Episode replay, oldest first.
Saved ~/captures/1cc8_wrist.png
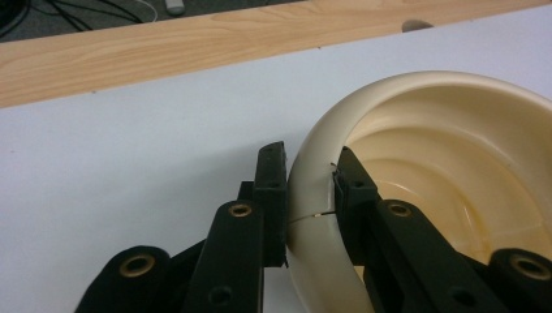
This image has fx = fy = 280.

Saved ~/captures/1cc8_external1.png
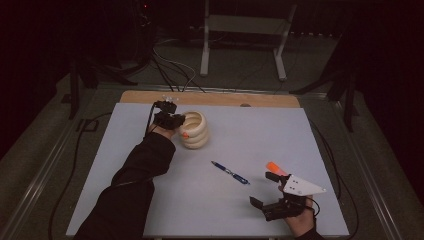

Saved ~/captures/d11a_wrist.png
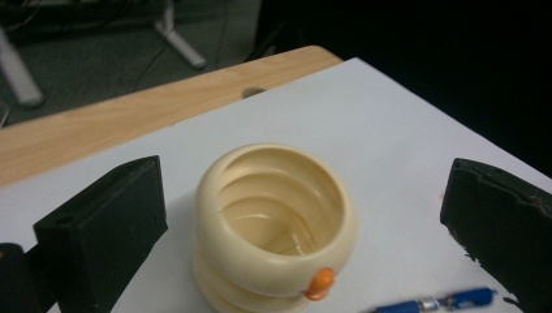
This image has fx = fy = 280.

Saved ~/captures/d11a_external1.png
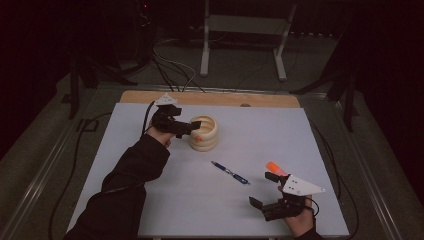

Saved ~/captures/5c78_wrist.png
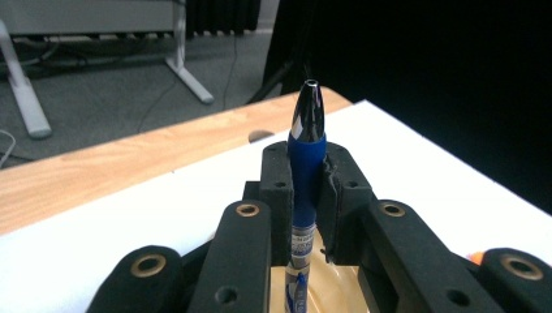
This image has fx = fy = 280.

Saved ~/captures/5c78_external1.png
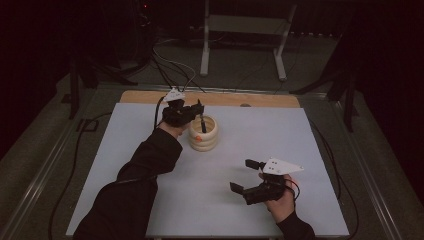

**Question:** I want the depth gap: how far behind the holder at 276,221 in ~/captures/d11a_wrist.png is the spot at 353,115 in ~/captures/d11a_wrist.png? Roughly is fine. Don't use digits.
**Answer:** eighteen centimetres

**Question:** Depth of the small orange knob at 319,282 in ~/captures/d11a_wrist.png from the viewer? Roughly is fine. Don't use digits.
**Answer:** fifteen centimetres

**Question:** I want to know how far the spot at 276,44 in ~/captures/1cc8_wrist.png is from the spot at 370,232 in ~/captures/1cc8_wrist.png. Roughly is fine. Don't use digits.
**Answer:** twenty-seven centimetres

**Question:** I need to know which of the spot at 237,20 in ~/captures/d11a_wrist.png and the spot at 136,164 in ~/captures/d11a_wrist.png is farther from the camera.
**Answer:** the spot at 237,20 in ~/captures/d11a_wrist.png

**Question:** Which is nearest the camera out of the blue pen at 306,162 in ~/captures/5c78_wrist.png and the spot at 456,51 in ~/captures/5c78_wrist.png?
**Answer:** the blue pen at 306,162 in ~/captures/5c78_wrist.png

